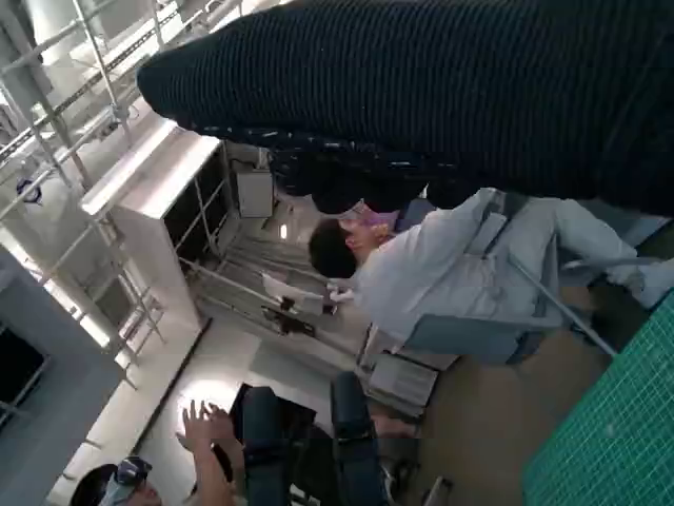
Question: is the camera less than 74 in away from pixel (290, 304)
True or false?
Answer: False.

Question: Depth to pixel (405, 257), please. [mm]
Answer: It's about 1280 mm away.

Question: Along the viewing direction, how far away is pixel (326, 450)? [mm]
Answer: It's 2439 mm away.

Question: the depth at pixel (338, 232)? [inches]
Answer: The depth is 58.5 in.

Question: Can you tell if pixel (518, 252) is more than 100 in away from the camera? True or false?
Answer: False.

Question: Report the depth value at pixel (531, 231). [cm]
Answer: 136.9 cm, roughly.

